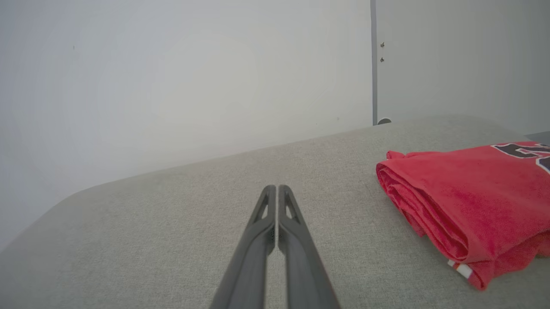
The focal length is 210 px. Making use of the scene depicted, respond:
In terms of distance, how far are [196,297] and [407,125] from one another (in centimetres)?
44.8

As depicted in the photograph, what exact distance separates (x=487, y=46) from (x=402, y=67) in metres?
0.212

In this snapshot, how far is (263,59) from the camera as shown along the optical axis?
22.06 inches

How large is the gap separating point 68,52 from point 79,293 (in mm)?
680

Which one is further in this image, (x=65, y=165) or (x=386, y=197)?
(x=65, y=165)

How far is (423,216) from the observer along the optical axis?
0.631 feet

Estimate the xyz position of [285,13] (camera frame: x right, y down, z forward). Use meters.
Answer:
(0.025, -0.373, 0.503)

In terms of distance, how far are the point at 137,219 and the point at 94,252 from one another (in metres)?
0.074

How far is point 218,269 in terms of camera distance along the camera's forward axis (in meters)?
0.236

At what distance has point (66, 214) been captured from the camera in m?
0.473

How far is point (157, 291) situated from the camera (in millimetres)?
234

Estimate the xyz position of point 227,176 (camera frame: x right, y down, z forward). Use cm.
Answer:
(-9.1, 1.3, 39.9)

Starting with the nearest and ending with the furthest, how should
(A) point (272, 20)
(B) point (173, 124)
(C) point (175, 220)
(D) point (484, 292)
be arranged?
(D) point (484, 292)
(C) point (175, 220)
(A) point (272, 20)
(B) point (173, 124)

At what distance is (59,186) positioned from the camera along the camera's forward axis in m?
0.859

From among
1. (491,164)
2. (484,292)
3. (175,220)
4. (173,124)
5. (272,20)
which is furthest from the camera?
(173,124)

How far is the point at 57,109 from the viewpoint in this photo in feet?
2.221

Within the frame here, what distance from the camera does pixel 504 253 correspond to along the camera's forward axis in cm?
16.0

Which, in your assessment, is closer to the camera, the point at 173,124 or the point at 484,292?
the point at 484,292

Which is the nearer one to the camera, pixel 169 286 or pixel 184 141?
pixel 169 286

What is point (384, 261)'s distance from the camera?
0.655ft

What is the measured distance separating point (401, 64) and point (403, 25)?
9.2 centimetres

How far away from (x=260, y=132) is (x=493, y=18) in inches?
26.07

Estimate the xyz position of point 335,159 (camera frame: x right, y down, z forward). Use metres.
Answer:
(0.102, -0.017, 0.355)
